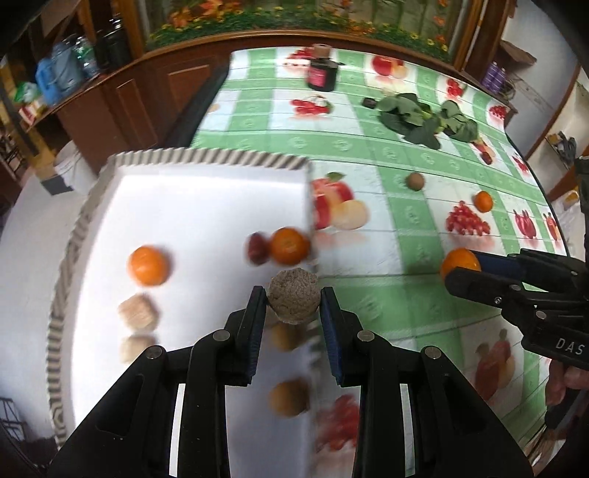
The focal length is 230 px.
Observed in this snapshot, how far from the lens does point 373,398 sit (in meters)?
0.05

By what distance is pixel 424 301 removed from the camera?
18.5cm

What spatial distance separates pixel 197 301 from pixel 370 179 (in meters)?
0.22

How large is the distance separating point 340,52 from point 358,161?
32.9 cm

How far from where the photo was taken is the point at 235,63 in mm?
380

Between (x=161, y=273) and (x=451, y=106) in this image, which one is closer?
(x=161, y=273)

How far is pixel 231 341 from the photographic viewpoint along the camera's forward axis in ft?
0.25

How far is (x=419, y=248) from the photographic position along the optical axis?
0.692 ft

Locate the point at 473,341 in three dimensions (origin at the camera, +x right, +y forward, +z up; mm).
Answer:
(191, 162, -106)

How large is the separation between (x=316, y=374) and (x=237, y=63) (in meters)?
0.56

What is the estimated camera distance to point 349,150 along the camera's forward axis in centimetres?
27.1

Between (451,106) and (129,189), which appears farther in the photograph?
(451,106)

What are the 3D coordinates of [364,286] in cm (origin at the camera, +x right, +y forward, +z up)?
(6.5, 19.1, -4.1)

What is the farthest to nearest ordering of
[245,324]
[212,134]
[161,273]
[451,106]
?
[451,106] > [212,134] > [161,273] > [245,324]

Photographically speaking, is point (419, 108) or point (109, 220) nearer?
point (109, 220)

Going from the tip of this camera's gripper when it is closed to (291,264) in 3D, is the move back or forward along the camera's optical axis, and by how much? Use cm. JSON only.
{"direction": "forward", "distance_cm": 4.9}

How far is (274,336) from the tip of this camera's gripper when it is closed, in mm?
40

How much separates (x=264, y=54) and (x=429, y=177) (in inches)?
16.57

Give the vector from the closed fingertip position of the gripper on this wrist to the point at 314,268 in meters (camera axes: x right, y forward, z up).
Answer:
(0.016, 0.030, 0.015)

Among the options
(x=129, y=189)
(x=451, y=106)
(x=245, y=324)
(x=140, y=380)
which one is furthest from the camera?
(x=451, y=106)

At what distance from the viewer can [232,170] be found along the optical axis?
217mm

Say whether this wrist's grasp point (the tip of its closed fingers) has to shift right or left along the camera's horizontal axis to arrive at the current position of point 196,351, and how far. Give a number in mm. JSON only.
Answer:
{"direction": "left", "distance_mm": 33}

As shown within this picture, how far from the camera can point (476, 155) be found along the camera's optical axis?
12.29 inches

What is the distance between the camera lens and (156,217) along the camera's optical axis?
19.6 centimetres

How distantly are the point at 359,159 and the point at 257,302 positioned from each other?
23.3 cm

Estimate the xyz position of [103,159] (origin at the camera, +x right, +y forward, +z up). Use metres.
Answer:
(-1.210, 1.016, 0.522)

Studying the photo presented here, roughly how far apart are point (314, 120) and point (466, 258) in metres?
0.28
